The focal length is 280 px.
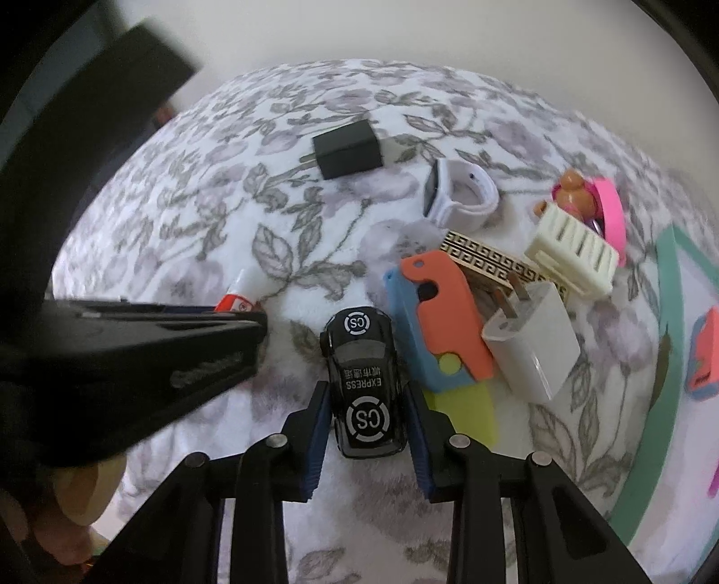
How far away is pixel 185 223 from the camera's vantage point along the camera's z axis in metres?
0.213

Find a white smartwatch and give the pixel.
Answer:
(454,193)

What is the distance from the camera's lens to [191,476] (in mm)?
57

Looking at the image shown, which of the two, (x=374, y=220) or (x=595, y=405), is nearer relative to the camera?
(x=595, y=405)

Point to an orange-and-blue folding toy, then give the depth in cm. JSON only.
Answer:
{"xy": [432, 324], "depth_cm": 12.5}

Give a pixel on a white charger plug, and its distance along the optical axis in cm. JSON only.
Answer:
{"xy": [533, 342], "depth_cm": 9.6}

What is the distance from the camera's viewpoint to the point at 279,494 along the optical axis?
0.062m

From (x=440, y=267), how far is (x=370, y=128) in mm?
137

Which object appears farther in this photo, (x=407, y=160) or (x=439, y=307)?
(x=407, y=160)

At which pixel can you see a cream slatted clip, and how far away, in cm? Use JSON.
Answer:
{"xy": [575, 256], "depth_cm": 10.2}

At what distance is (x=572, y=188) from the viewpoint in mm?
131

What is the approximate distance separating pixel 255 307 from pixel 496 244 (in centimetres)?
15.6

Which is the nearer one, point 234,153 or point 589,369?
point 589,369

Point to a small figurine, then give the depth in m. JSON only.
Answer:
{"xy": [584, 198], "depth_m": 0.127}

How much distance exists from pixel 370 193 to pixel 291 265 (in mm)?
78

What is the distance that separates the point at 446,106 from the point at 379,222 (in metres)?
0.197

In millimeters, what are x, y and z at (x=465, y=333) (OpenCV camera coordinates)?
(45, 8, 119)

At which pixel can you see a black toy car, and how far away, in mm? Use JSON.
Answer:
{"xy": [365, 382], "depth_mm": 109}

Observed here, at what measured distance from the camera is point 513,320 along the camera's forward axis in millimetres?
106

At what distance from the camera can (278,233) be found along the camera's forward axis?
18.5cm

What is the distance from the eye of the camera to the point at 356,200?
0.187 meters

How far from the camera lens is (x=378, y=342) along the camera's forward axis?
117mm

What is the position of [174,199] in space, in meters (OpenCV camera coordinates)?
(-0.216, -0.133, 0.238)
